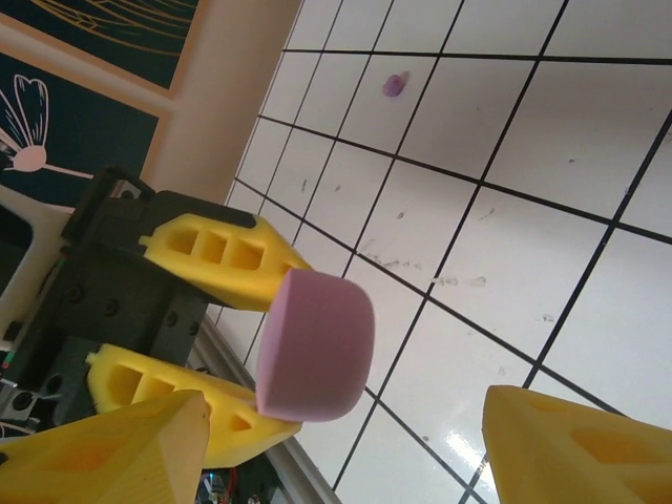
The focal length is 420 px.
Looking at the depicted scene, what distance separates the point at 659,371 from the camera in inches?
8.75

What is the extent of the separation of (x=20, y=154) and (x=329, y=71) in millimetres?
419

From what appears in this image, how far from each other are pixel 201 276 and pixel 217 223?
0.75 inches

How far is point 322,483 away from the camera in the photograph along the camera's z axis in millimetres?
384

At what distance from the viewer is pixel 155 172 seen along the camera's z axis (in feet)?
2.105

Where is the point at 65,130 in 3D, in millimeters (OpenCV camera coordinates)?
(-368, -171, 559)

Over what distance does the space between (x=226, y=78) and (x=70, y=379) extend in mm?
617

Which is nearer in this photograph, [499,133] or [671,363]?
[671,363]

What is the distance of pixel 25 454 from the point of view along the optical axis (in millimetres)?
64

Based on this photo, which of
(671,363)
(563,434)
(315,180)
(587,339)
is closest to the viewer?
(563,434)

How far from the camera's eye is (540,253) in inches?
11.06

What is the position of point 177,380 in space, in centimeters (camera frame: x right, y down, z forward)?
(-4.8, 3.8, 12.5)

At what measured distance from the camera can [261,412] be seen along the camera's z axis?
111 millimetres

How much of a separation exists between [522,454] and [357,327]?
0.048 m

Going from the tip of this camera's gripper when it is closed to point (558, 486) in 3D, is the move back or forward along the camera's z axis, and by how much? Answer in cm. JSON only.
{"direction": "back", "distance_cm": 3.0}

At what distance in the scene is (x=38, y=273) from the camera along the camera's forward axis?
0.141m

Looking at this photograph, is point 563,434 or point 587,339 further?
point 587,339

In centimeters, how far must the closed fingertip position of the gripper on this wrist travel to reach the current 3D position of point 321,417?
2.3

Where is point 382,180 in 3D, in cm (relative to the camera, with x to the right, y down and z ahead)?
(4.6, -7.4, 40.5)

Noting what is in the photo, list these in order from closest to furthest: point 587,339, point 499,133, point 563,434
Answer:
point 563,434, point 587,339, point 499,133

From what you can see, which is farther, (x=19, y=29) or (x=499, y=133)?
(x=19, y=29)

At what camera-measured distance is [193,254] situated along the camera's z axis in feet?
0.460

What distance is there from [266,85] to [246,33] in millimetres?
97

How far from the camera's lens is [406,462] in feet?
1.064

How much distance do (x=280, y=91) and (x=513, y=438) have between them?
1.922 feet

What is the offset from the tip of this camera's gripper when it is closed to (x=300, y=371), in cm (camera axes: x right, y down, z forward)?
(-1.1, -0.5, 1.4)

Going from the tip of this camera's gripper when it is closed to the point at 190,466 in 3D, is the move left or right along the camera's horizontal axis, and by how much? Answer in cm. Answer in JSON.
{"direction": "left", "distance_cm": 3.2}
